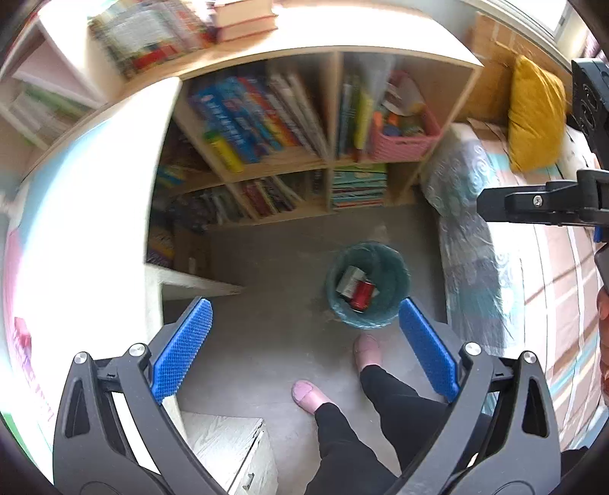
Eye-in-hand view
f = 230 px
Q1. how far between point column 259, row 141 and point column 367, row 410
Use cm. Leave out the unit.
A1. 104

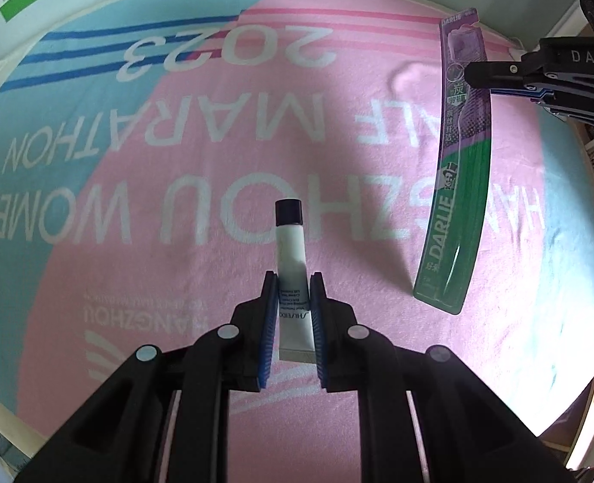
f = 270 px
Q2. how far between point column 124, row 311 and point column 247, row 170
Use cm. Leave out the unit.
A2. 13

